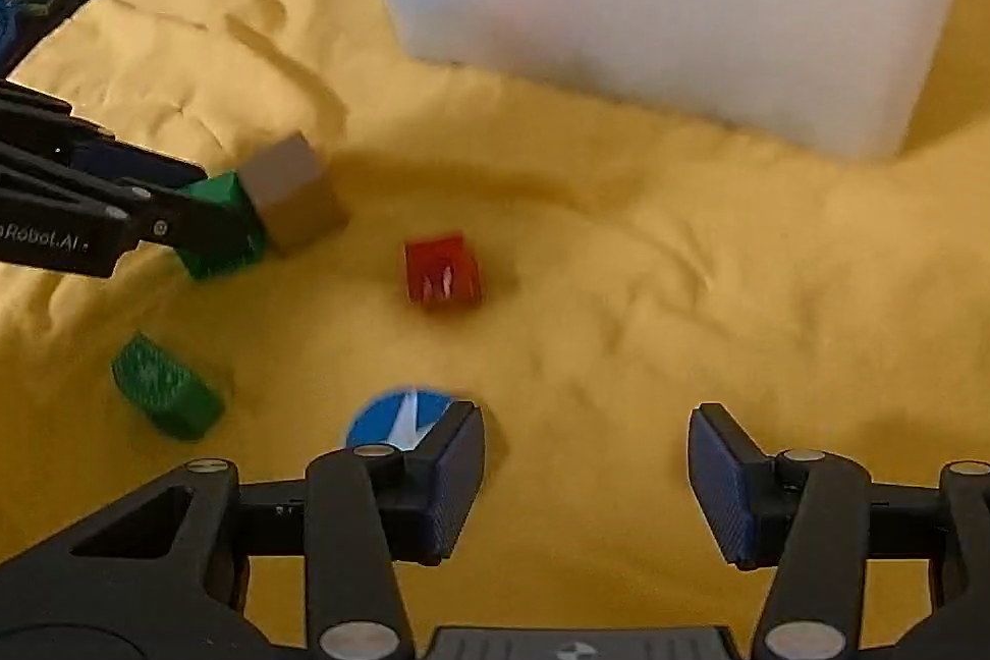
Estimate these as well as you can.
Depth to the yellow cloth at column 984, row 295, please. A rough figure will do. Looks like 24 cm.
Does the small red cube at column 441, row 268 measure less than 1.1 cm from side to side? no
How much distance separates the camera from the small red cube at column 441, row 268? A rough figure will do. Close to 24 cm.
